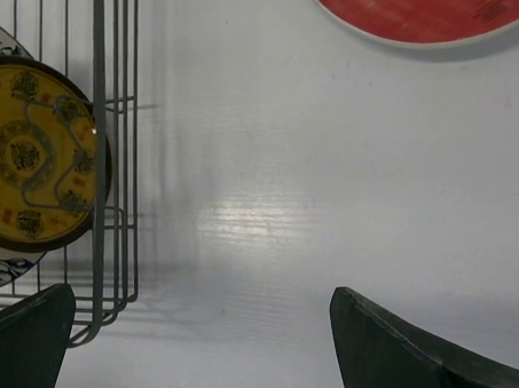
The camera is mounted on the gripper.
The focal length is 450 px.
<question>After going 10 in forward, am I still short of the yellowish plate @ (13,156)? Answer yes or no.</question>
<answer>No</answer>
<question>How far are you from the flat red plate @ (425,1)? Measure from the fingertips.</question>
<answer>It's 0.285 m.</answer>
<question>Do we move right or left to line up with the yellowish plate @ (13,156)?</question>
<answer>Left, I think.</answer>
